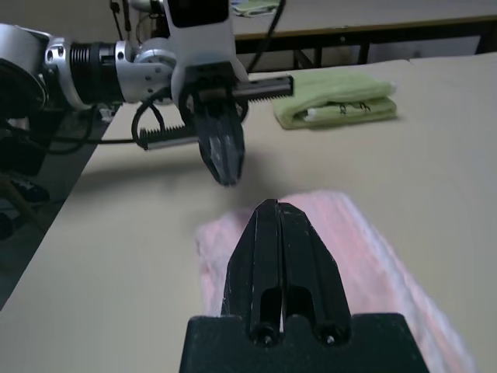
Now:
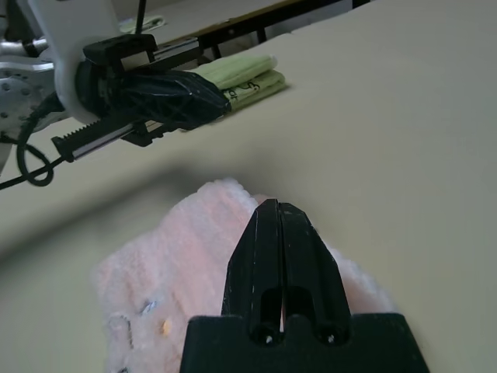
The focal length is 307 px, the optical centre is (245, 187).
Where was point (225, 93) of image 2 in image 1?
[335, 106]
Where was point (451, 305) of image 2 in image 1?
out of view
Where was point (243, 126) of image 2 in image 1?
[344, 143]
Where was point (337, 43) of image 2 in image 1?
[458, 87]
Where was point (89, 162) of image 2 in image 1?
hidden
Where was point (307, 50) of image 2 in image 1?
[423, 85]
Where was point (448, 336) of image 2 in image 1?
out of view
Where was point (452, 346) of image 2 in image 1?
out of view
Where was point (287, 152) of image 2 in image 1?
[385, 185]
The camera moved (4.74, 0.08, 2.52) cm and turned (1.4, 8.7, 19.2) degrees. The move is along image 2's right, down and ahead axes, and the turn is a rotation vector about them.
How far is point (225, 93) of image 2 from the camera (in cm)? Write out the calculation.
In image 1: (335, 106)
Lens distortion: small
Without the rotation = (335, 106) rotated by (-1.4, -8.7, -19.2) degrees = (258, 99)
Shift in x = 258 − 225 = 33 px
Pixels from centre = 258 − 245 = 13 px
Depth = (focal length × move right − pixels from centre × move ahead) ÷ shift = (307 × 4.74 − 13 × 2.52) ÷ 33 = (1455.18 − 32.76) ÷ 33 = 1422.42 ÷ 33 = 43.1 cm
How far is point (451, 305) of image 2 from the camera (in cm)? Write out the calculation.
In image 1: out of view, so can't triangulate
Estimated depth ≈ 16.4 cm
